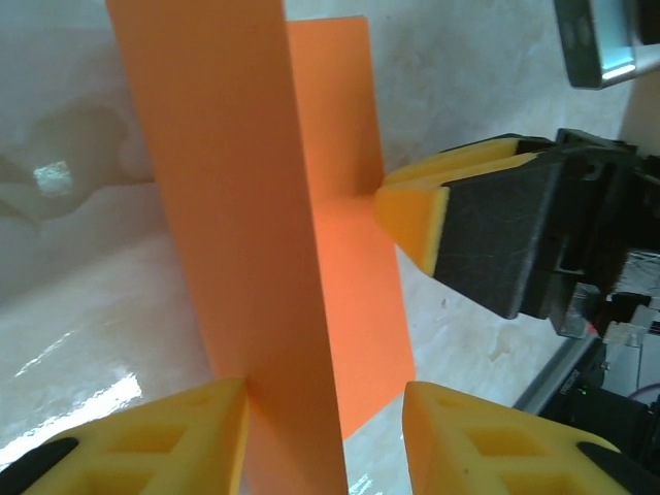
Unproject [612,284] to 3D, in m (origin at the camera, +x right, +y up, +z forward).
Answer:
(0.091, -0.010, 0.126)

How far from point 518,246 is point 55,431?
0.155 metres

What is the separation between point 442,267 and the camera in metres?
0.139

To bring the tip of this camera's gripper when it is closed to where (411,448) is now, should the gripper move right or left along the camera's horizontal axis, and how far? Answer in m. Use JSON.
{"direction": "right", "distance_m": 0.018}

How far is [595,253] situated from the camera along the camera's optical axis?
0.432ft

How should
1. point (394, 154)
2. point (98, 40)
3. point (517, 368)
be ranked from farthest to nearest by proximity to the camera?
1. point (517, 368)
2. point (394, 154)
3. point (98, 40)

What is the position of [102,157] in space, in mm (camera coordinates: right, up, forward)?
(-65, 27, 118)

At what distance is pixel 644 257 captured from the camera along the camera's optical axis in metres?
0.118

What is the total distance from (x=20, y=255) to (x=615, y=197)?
0.174 metres

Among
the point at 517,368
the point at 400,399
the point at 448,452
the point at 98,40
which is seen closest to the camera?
the point at 448,452

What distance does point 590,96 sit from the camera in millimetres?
352

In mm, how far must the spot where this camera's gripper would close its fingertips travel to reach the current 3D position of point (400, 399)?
158

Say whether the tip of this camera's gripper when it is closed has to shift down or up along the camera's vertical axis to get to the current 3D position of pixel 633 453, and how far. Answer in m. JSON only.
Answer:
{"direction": "down", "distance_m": 0.143}

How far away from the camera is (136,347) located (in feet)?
0.439

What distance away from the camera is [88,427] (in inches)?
2.65

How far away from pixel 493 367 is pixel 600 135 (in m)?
0.252

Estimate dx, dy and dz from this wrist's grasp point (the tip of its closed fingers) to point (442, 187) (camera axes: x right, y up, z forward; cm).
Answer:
(3.7, 5.5, 3.5)

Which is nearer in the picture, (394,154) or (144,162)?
(144,162)

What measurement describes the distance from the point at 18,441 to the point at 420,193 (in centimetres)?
14.3

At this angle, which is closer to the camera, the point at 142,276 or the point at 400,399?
the point at 142,276

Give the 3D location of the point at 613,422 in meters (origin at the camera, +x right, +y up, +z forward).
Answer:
(0.272, -0.161, 0.376)

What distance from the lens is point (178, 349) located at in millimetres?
144

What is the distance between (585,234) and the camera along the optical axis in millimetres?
131

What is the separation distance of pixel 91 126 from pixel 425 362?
0.697 feet

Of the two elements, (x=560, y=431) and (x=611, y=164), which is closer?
(x=560, y=431)

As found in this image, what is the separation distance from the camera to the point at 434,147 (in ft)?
0.720

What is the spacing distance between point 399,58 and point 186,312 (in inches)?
5.86
